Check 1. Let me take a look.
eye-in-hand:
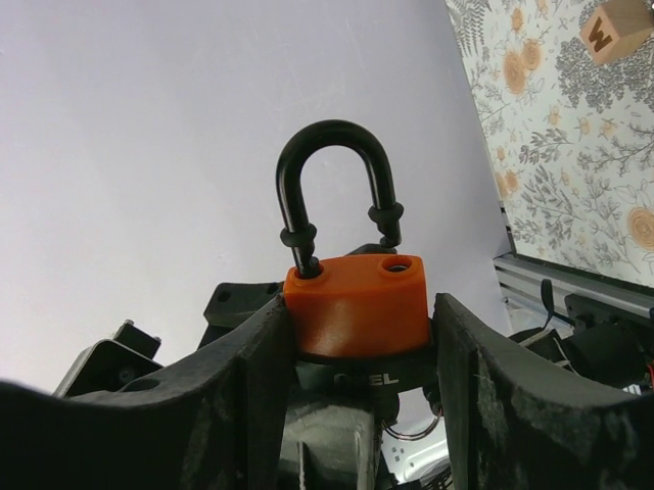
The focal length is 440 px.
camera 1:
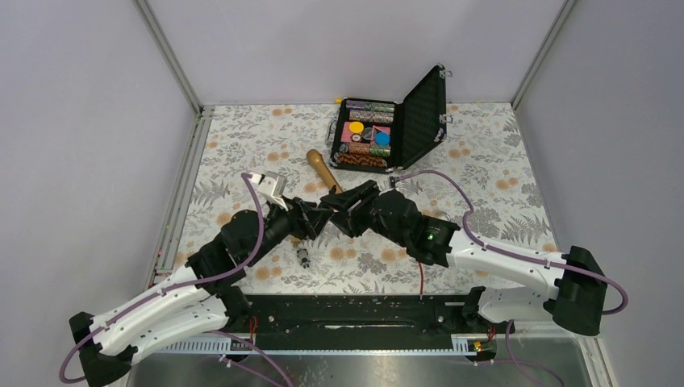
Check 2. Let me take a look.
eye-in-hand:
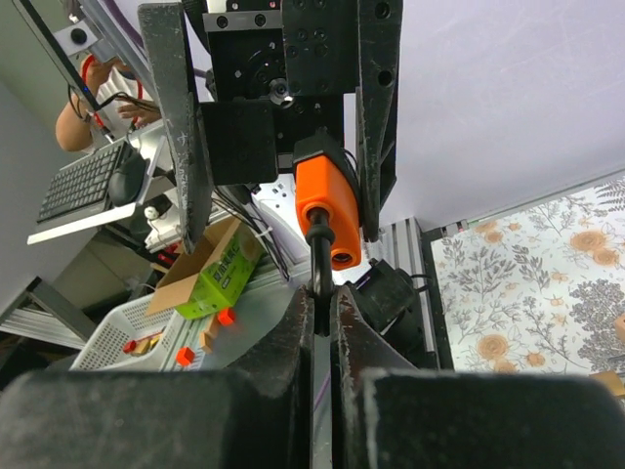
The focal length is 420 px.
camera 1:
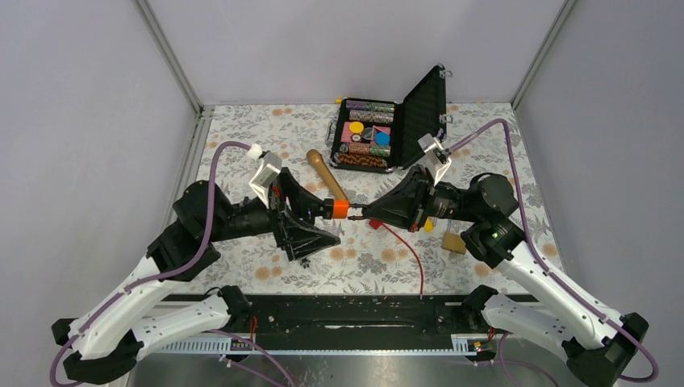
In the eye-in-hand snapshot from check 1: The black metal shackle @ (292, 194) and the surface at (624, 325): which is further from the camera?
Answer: Of the black metal shackle @ (292, 194) and the surface at (624, 325), the one with the larger depth is the surface at (624, 325).
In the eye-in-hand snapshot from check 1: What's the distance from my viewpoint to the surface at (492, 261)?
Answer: The surface at (492, 261) has a depth from the camera of 71.2 cm.
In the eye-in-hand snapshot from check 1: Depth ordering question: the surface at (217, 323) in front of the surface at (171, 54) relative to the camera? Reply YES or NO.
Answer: YES.
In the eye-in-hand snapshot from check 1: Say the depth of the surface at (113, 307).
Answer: The camera is separated from the surface at (113, 307) by 69.1 cm.
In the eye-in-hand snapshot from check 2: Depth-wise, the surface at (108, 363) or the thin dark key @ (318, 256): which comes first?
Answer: Comparing the surface at (108, 363) and the thin dark key @ (318, 256), the smaller distance from the camera belongs to the thin dark key @ (318, 256).
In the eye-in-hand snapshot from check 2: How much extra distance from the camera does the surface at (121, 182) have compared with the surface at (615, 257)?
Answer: The additional distance from the camera to the surface at (121, 182), beyond the surface at (615, 257), is 14.7 cm.
